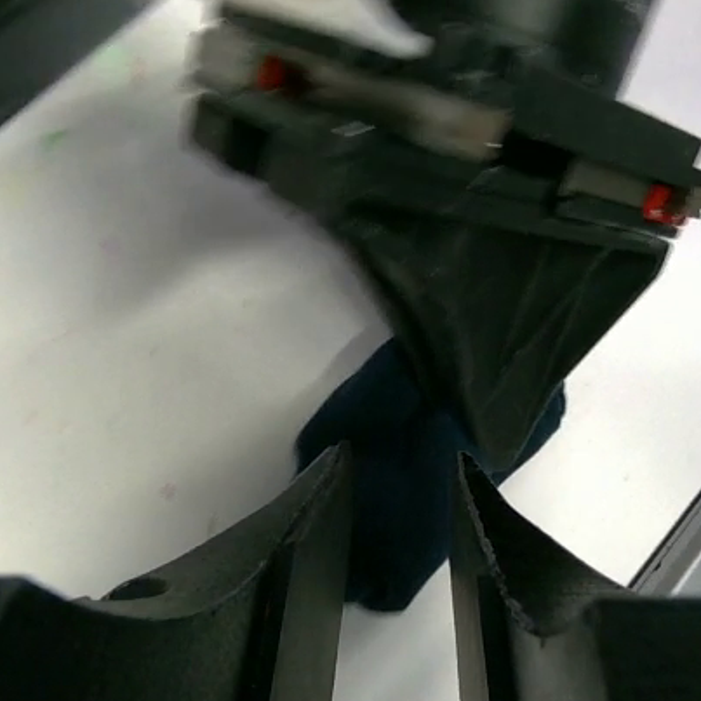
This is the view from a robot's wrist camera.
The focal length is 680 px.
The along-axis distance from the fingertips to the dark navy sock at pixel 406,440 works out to 29 millimeters.
